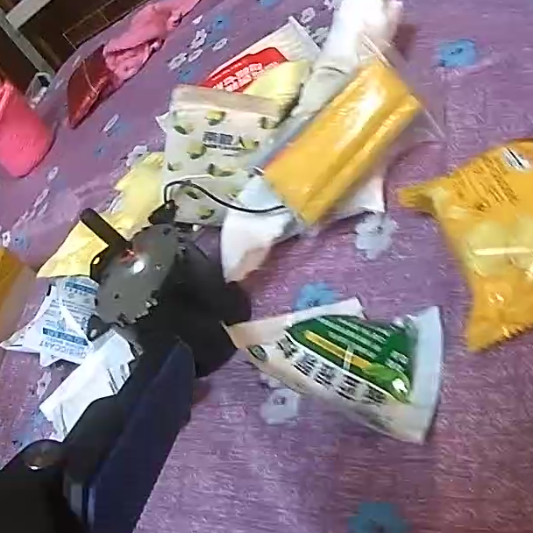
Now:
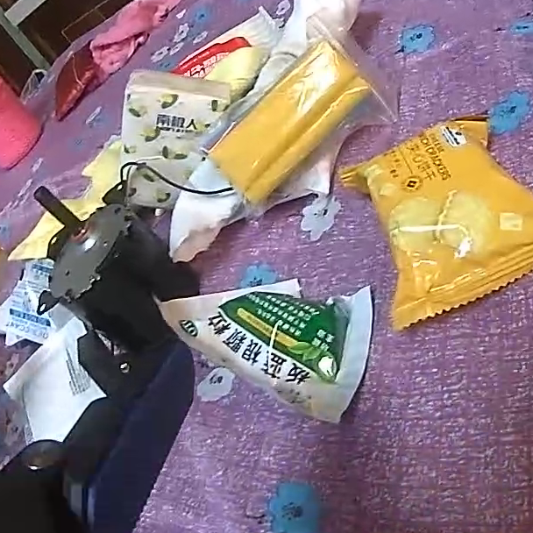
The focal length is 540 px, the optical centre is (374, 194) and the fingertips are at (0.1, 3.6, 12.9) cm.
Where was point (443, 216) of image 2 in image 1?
[515, 239]
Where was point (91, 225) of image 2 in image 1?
[139, 247]
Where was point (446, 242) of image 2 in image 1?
[518, 264]
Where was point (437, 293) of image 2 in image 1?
[511, 314]
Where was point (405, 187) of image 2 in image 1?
[474, 210]
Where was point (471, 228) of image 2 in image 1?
out of view
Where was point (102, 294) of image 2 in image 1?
[156, 319]
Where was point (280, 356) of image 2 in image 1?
[354, 378]
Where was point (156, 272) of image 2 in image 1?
[208, 292]
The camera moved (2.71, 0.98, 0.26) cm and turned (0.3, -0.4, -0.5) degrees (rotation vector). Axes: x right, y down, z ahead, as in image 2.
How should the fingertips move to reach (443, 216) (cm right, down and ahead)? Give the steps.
Same point in image 1: (515, 239)
Lens distortion: small
Without the rotation = (515, 239) rotated by (-0.3, 0.4, 0.5) degrees = (519, 243)
Parallax in x = 519 - 443 = 76 px
Pixels from centre = 519 - 374 = 145 px
Depth = (focal length * move right - pixels from centre * move ahead) / parallax = (540 * 2.71 - 145 * 0.26) / 76 = (1463.4 - 37.7) / 76 = 1425.7 / 76 = 18.8 cm
Right of the camera = (x - centre x) * depth / focal length = (443 - 374) * 18.8 / 540 = 2.4 cm
Down from the camera = (y - centre y) * depth / focal length = (216 - 194) * 18.8 / 540 = 0.8 cm
Offset = (right, down, depth) - fingertips = (2.4, 0.8, 18.8) - (0.1, 3.6, 12.9) = (2.3, -2.8, 5.9) cm
Would the fingertips close on that exact spot? no
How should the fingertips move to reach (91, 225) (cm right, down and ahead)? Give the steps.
Same point in image 1: (139, 247)
Lens distortion: too large to triangulate
Depth: about 23.2 cm
Right of the camera: about -13.5 cm
Down from the camera: about 1.5 cm
Offset = (right, down, depth) - fingertips = (-13.5, 1.5, 23.2) - (0.1, 3.6, 12.9) = (-13.6, -2.1, 10.3) cm
Would the fingertips close on that exact spot? no
